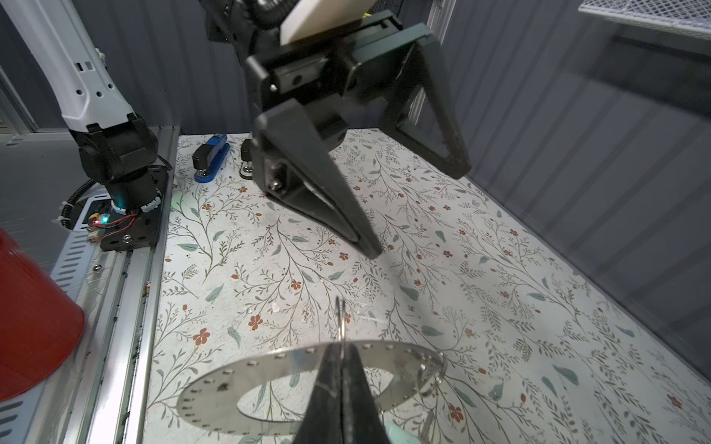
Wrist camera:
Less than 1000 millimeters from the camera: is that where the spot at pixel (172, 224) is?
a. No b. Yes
b.
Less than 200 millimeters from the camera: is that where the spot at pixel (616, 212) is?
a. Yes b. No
b.
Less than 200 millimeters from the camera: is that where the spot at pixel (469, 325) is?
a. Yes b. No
b.
